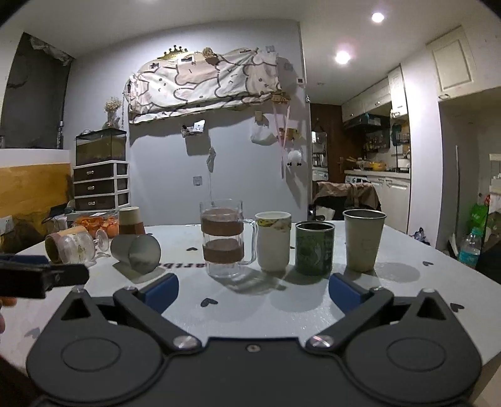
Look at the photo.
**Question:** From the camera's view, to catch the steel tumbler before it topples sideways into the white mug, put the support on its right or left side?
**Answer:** left

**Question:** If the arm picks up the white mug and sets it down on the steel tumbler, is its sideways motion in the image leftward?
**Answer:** no

